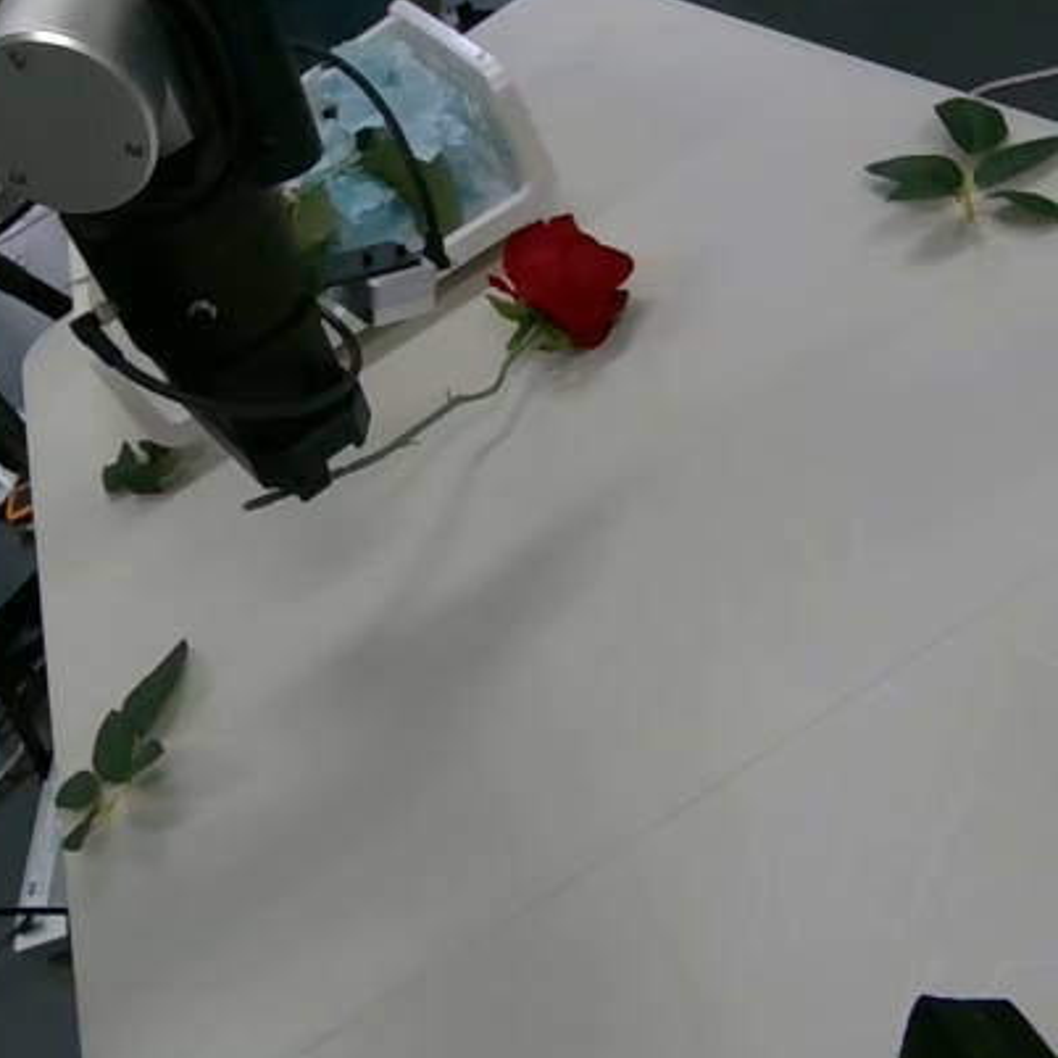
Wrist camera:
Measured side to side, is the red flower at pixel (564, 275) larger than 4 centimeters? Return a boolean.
true
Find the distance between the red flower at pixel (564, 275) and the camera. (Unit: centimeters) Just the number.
64.7
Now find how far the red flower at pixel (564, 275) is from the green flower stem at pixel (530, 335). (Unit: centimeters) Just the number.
5.4
